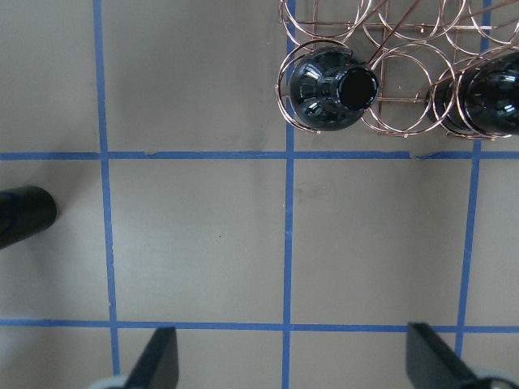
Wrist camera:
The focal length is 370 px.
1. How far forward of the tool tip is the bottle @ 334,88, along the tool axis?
8.2 centimetres
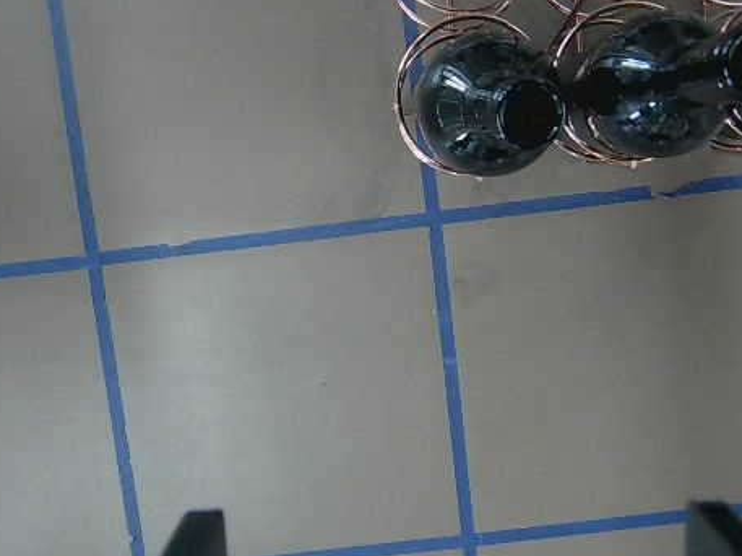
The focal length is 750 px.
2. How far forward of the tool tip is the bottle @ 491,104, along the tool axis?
13.1 centimetres
